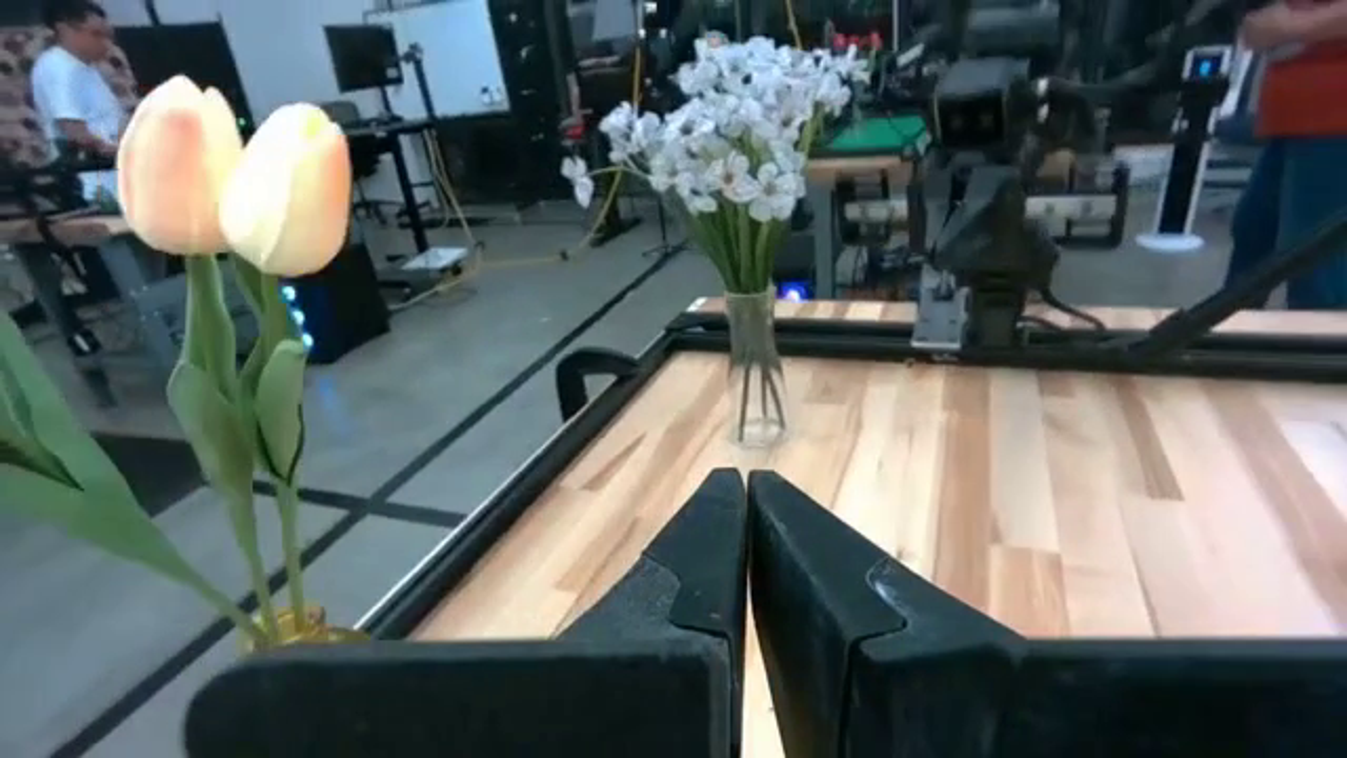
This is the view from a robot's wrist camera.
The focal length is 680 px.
**To wedge a folded napkin into the gap between the peach bud at (179, 150) and the vase at (754, 361), which side of the peach bud at (179, 150) should it go against, from the camera's view: left or right?**
Right.

**For someone standing behind the camera and facing the same way, is the vase at (754, 361) to their right or left of the peach bud at (179, 150)?**
Right.

**Does the vase at (754, 361) fall short of being as close to the camera as the peach bud at (179, 150)?**
Yes.

